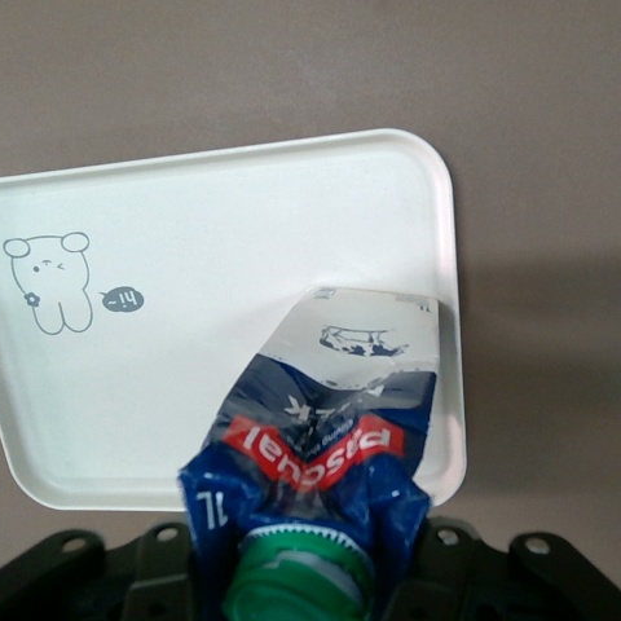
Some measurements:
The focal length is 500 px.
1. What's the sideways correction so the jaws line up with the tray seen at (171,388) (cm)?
My estimate is 10.5 centimetres left.
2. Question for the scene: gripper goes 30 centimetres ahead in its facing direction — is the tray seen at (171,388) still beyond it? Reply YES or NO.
NO
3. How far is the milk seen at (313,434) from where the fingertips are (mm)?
Something like 40 millimetres.
